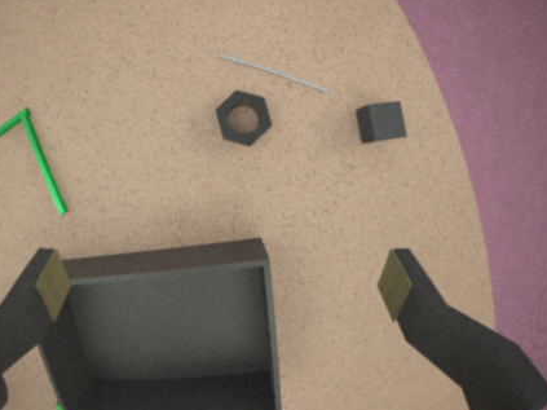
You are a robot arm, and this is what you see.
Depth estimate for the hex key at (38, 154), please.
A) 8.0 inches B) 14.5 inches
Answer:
A) 8.0 inches
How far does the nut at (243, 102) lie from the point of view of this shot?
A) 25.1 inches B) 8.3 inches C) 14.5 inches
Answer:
B) 8.3 inches
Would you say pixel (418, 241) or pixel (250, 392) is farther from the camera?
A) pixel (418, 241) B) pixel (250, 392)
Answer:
A) pixel (418, 241)
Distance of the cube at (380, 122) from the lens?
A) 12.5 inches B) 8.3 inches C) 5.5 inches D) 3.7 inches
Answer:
B) 8.3 inches
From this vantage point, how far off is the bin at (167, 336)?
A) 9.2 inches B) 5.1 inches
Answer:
A) 9.2 inches
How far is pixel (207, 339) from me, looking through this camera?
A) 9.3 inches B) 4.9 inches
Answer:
A) 9.3 inches
